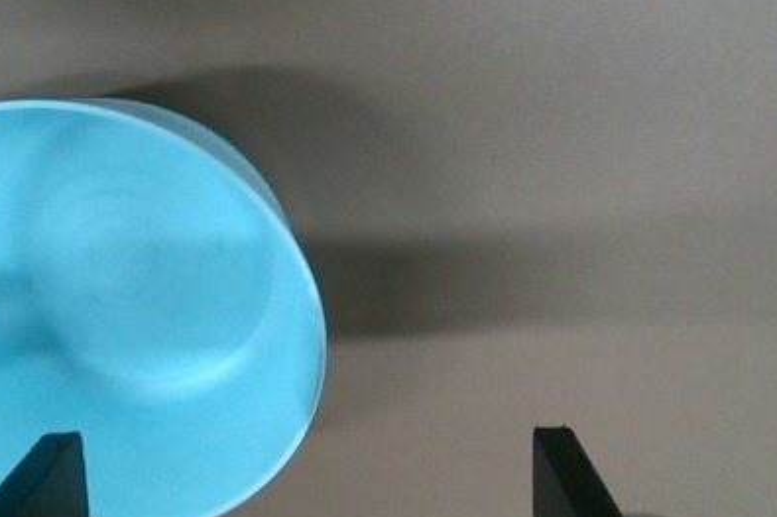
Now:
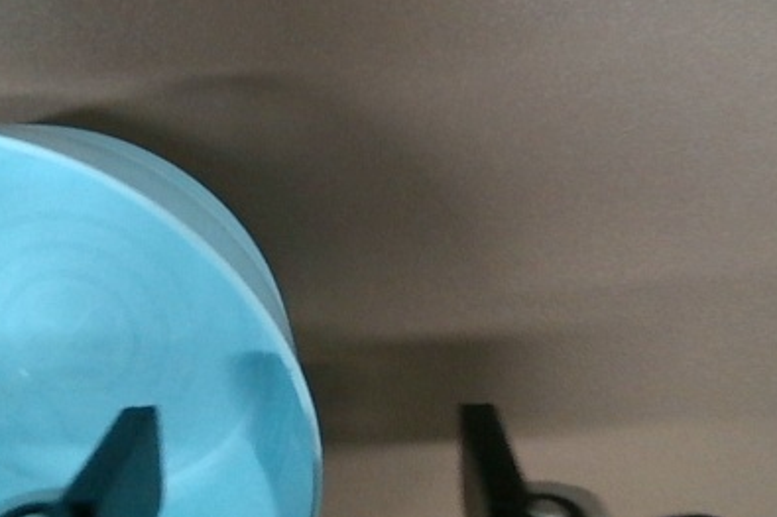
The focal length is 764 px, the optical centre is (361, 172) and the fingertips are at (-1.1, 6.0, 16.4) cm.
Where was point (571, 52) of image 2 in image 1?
[549, 12]
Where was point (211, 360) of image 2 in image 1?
[238, 284]
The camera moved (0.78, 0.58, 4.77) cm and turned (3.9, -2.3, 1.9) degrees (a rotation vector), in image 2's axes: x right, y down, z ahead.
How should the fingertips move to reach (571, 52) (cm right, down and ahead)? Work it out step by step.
Same point in image 1: (549, 12)
Lens distortion: small
With the camera's turn undone = (549, 12) rotated by (-3.9, 2.3, -1.9) degrees = (575, 58)
Disparity in y = 58 - 52 = 6 px, too small to triangulate
Depth by eye ≈ 15.5 cm
Right of the camera = (x - centre x) × depth / focal length = (571 - 361) × 15.5 / 764 = 4.3 cm
Down from the camera = (y - centre y) × depth / focal length = (52 - 172) × 15.5 / 764 = -2.4 cm
From the fingertips = (right, down, depth) - fingertips = (4.3, -2.4, 15.5) - (-1.1, 6.0, 16.4) = (5.4, -8.4, -0.9) cm
Is that point where the fingertips would close? no
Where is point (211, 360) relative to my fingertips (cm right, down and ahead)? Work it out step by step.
Same point in image 1: (238, 284)
Lens distortion: small
With the camera's turn undone = (238, 284) rotated by (-3.9, 2.3, -1.9) degrees = (273, 341)
Disparity in x = 273 - 211 = 62 px
Pixels from centre = 273 - 361 = -88 px
Depth = (focal length × move right - pixels from centre × move ahead) / disparity = (764 × 0.78 - (-88) × 4.77) / 62 = (595.92 - (-419.76)) / 62 = 1015.68 / 62 = 16.4 cm
Right of the camera = (x - centre x) × depth / focal length = (211 - 361) × 16.4 / 764 = -3.2 cm
Down from the camera = (y - centre y) × depth / focal length = (360 - 172) × 16.4 / 764 = 4.0 cm
From the fingertips = (right, down, depth) - fingertips = (-3.2, 4.0, 16.4) - (-1.1, 6.0, 16.4) = (-2.1, -2.0, 0.0) cm
Is that point where the fingertips would close? no
